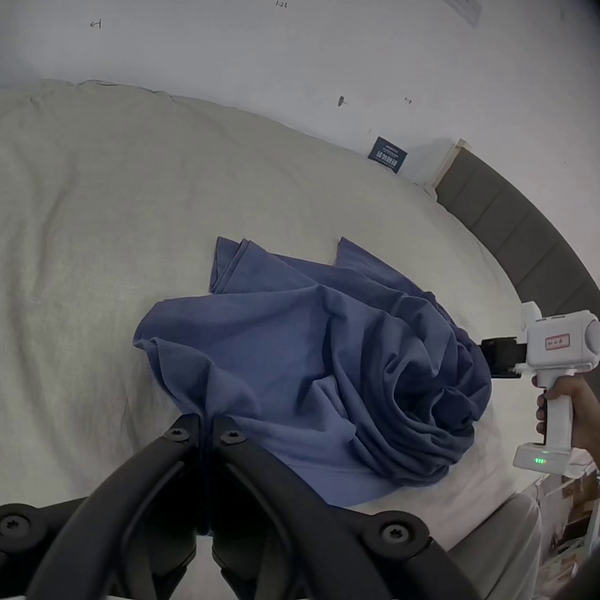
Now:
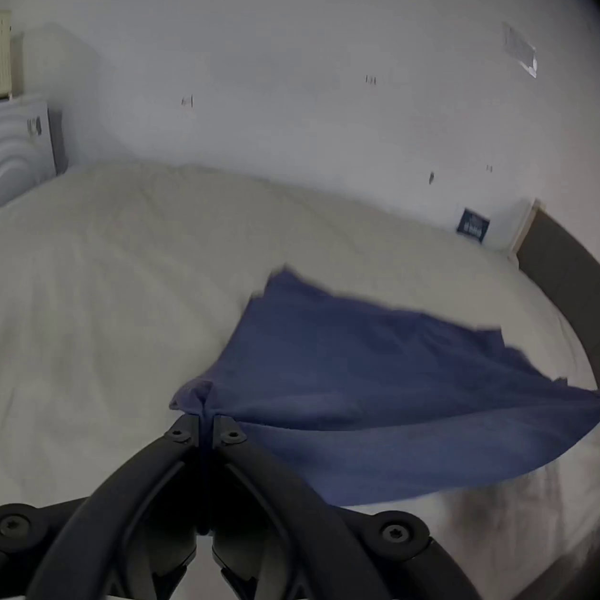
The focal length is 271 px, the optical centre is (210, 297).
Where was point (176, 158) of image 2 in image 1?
[80, 78]
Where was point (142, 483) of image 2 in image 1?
on the gripper
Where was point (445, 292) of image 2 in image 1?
[330, 181]
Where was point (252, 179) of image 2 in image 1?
[147, 90]
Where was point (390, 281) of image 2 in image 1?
[258, 158]
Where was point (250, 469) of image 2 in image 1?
on the gripper
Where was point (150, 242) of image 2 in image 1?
[17, 127]
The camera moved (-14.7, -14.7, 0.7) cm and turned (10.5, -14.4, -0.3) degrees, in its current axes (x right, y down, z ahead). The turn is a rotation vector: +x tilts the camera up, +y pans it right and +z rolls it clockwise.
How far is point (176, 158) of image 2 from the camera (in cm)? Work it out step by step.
Match in image 1: (80, 78)
Lens distortion: too large to triangulate
Estimated depth ≈ 101.4 cm
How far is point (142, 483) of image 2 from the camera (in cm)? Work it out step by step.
Match in image 1: it moves with the camera, so can't triangulate
Estimated depth ≈ 6.1 cm
